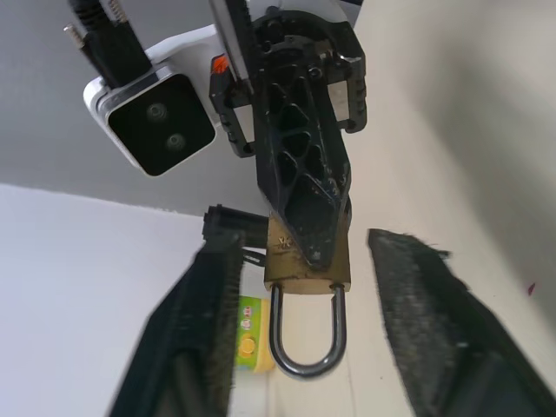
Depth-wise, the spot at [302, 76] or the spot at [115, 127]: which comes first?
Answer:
the spot at [302, 76]
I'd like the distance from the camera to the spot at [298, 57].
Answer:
around 0.133 m
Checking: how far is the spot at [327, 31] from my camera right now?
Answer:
around 0.143 m
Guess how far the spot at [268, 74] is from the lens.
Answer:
around 0.130 m
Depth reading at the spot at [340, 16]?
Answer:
around 0.151 m
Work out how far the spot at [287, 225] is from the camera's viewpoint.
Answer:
around 0.100 m
